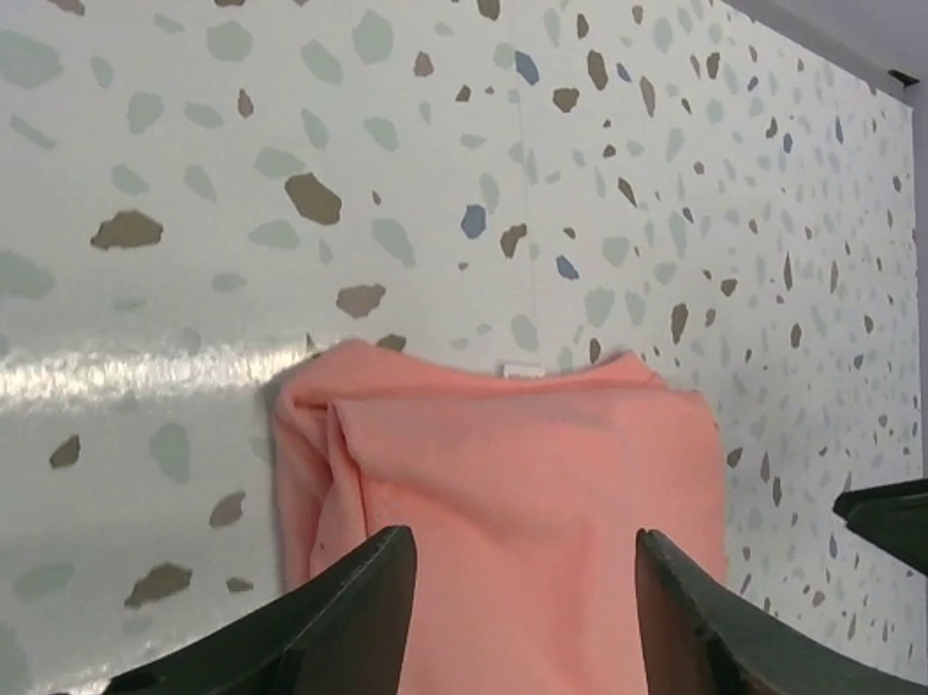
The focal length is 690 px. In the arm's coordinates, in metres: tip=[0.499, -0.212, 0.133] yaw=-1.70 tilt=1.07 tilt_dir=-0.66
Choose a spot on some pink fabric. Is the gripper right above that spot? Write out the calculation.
Pink fabric: pixel (523, 484)
Spot straight below the gripper: (301, 503)
Error right in the picture ≈ 0.076 m
Error up in the picture ≈ 0.005 m
Picture right, in the arm's axes = (cos(yaw), sin(yaw)) = (cos(-1.70), sin(-1.70)) = (-0.129, -0.992)
Picture up, in the arm's axes = (-sin(yaw), cos(yaw)) = (0.992, -0.129)
Move = error right × picture right + error up × picture up = 0.076 × (-0.129, -0.992) + 0.005 × (0.992, -0.129) = (-0.005, -0.076) m
Target = tip + move = (0.499, -0.212) + (-0.005, -0.076) = (0.494, -0.288) m
Length of the move = √((-0.005)² + (-0.076)²) = 0.076 m
Lined up (within 0.02 m)? 0.076 ≥ 0.02, so no
